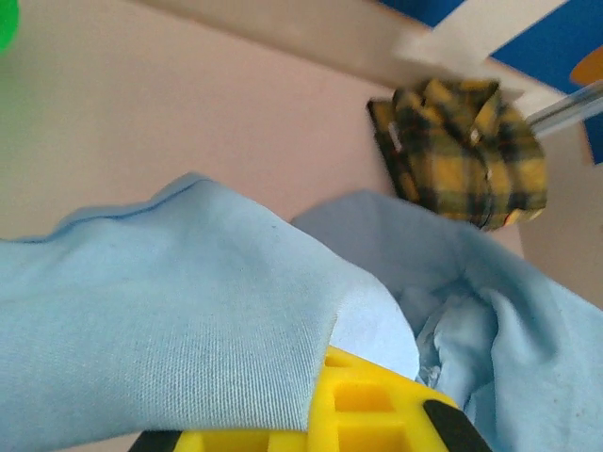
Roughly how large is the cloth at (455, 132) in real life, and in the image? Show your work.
Actual size ≈ 25.8 cm
Edge pixels: (441, 81), (482, 227)
Size in pixels = √((482 - 441)² + (227 - 81)²) = 152 px
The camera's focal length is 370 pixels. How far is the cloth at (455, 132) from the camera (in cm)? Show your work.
Distance = focal length × actual size / size in pixels = 370 × 25.8 / 152 = 62.8 cm
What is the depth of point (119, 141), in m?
0.405
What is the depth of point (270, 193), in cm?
48.4
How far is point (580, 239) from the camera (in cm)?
70.4
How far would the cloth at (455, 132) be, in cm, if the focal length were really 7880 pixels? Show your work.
Distance = focal length × actual size / size in pixels = 7880 × 25.8 / 152 = 1337.5 cm
